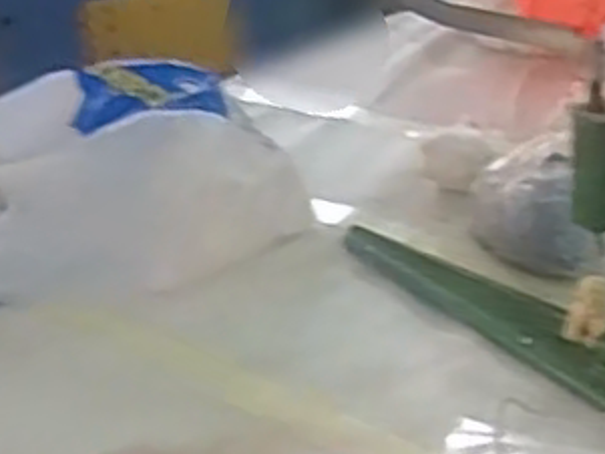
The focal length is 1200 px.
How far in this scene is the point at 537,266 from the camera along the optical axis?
1.04m

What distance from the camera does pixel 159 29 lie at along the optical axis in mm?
2052

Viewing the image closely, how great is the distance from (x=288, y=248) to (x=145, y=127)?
176 mm

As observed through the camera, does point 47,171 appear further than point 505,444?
Yes

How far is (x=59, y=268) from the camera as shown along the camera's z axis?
1.07m

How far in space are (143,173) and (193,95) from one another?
0.328 ft

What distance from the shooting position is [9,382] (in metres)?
0.96

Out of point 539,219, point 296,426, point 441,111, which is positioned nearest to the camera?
point 296,426

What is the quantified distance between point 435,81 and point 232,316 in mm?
635

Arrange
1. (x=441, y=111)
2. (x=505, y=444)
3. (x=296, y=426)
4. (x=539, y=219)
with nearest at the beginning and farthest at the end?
1. (x=505, y=444)
2. (x=296, y=426)
3. (x=539, y=219)
4. (x=441, y=111)

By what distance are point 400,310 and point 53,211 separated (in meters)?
0.32

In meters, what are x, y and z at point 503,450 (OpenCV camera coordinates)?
(0.133, 0.147, 0.801)

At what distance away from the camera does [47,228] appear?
1061 mm

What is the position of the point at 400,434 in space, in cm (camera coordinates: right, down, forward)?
(7.1, 14.9, 87.3)

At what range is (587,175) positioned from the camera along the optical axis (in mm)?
861

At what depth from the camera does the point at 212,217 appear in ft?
3.62

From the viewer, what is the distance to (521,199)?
1.07 meters

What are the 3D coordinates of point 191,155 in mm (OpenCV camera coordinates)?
(-101, -66, 1099)

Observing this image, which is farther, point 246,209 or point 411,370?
point 246,209

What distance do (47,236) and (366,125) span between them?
480 millimetres

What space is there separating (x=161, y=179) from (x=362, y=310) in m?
0.22

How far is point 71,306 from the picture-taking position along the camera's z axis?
106.3 centimetres

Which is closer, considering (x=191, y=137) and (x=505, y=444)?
(x=505, y=444)
